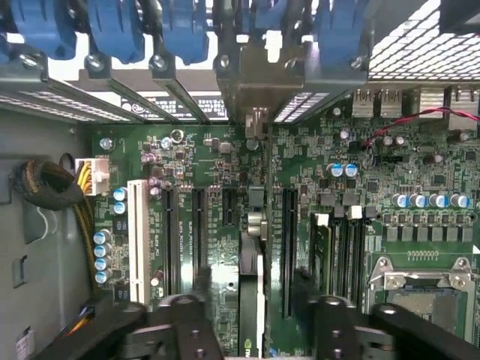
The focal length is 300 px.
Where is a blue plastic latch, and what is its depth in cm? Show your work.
Pixel: (181, 25)
Opposite edges: (162, 32), (205, 31)
Apparent size = √((205 - 162)² + (32 - 31)²) = 43 px
Physical size ≈ 1.2 cm
Depth = focal length · physical size / apparent size = 300 · 1.2 / 43 = 8.4 cm
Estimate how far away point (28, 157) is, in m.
0.153
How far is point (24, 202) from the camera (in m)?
0.151
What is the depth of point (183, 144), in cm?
20.2
